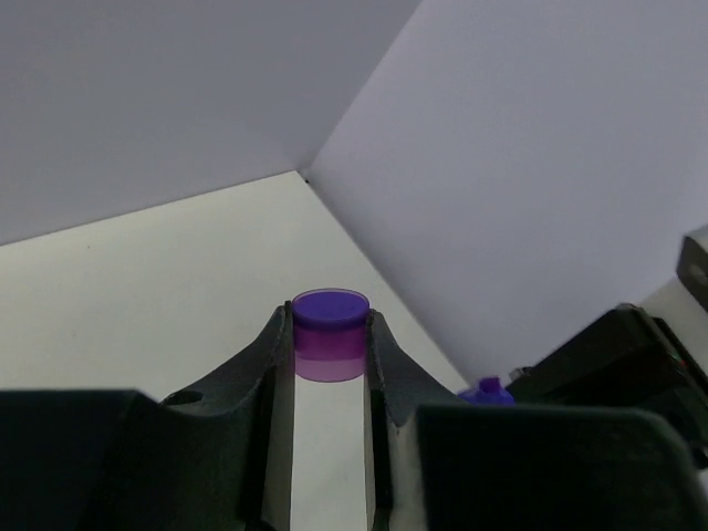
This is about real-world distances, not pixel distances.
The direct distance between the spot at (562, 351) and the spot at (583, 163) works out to 54.6 centimetres.
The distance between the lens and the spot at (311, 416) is 64.2 centimetres.
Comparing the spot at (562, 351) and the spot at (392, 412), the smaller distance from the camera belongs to the spot at (392, 412).
